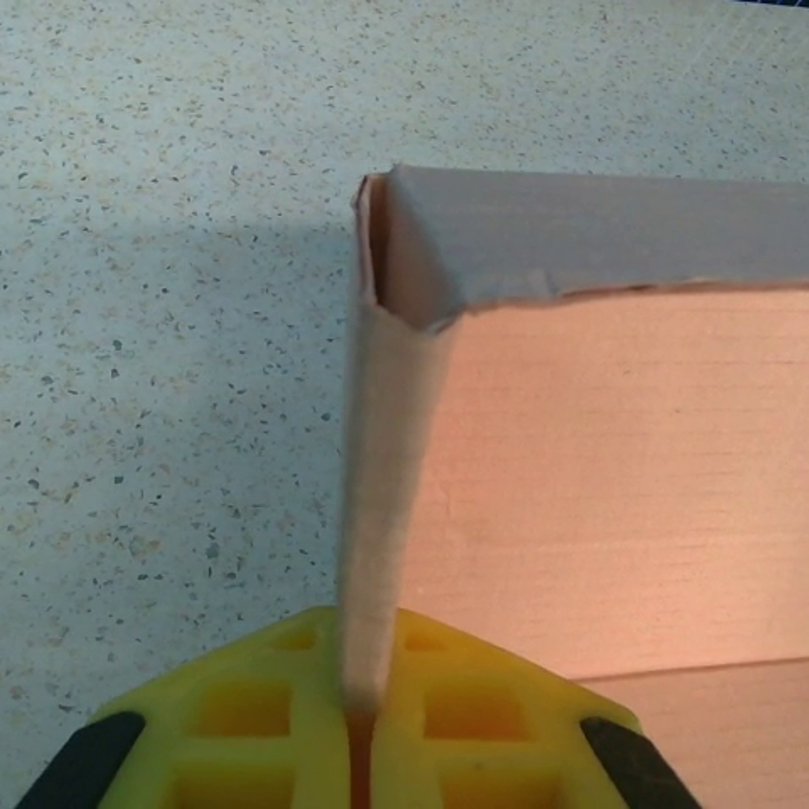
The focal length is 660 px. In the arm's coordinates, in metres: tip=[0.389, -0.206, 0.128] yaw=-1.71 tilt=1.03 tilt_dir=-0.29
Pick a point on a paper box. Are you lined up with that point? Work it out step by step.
Paper box: pixel (619, 395)
Spot straight below the gripper: (270, 718)
Error right in the picture ≈ 0.037 m
Error up in the picture ≈ 0.036 m
Picture right, in the arm's axes = (cos(yaw), sin(yaw)) = (cos(-1.71), sin(-1.71)) = (-0.139, -0.990)
Picture up, in the arm's axes = (-sin(yaw), cos(yaw)) = (0.990, -0.139)
Move = error right × picture right + error up × picture up = 0.037 × (-0.139, -0.990) + 0.036 × (0.990, -0.139) = (0.030, -0.042) m
Target = tip + move = (0.389, -0.206) + (0.030, -0.042) = (0.419, -0.248) m
Length of the move = √(0.030² + (-0.042)²) = 0.052 m
Lined up (within 0.02 m)? 0.052 ≥ 0.02, so no
